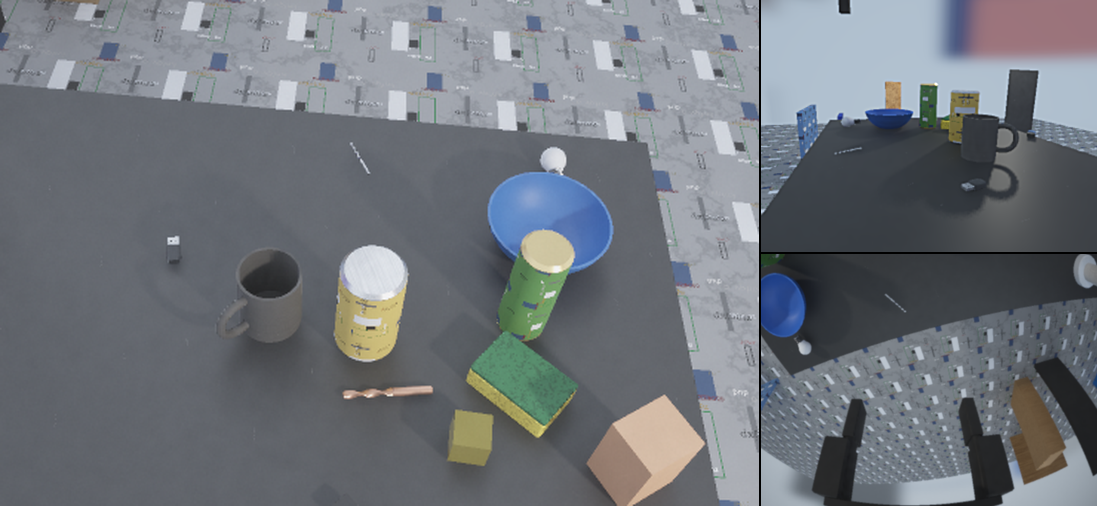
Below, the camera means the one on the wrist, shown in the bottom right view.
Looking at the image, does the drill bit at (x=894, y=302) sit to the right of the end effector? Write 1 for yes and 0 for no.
0
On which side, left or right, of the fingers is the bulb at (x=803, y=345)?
left
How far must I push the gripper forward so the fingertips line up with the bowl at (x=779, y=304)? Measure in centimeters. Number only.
25
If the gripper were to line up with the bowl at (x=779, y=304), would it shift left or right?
left
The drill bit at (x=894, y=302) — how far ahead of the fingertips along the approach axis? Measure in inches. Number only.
10
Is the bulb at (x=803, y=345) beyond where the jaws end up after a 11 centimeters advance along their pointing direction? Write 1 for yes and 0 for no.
1
